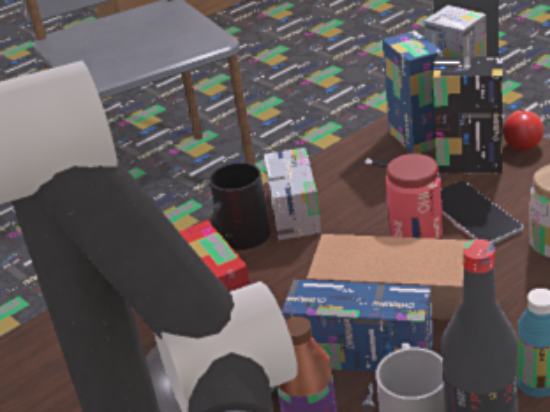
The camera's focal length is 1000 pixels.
How far is the box at pixel (293, 194) from where the picture was taken? Report lengths in feet. A rough figure will do. Say it as you would aloud.
Five feet

Give an estimate of the distance between the bottle at pixel (540, 345) and the jar at pixel (415, 198). Report lengths in feet. A rough figure will do. Say it as you would aloud.
One foot

How much is the distance from point (113, 87) to the box at pixel (293, 194)? Report lengths in feet. A rough figure will do. Say it as you would aloud.
Four feet

What depth does the camera see the jar at pixel (415, 198) at? Report lengths in feet. A rough figure will do. Say it as you would aloud.
Four feet

For this image, is the camera closer to point (275, 185) or not, when compared with the bottle at pixel (540, 345)? Reply YES or NO.
NO

Tell me if point (425, 104) is nearer to the camera than 12 feet. Reply YES or NO.
YES

What distance is there between point (275, 185) and point (383, 316)? Report lengths in feet. A rough figure will do. Say it as you would aloud.
One foot

